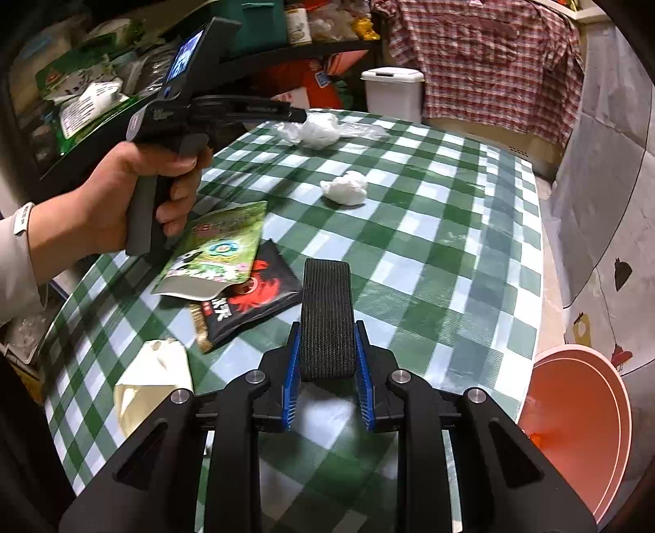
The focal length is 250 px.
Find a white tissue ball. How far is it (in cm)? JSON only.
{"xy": [346, 187], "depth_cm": 22.0}
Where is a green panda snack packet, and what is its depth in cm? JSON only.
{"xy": [217, 252], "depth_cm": 19.1}
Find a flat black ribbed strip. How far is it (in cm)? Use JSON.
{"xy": [326, 320], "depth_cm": 11.6}
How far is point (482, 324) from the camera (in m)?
0.14
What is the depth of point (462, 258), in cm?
18.0
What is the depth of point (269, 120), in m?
0.18
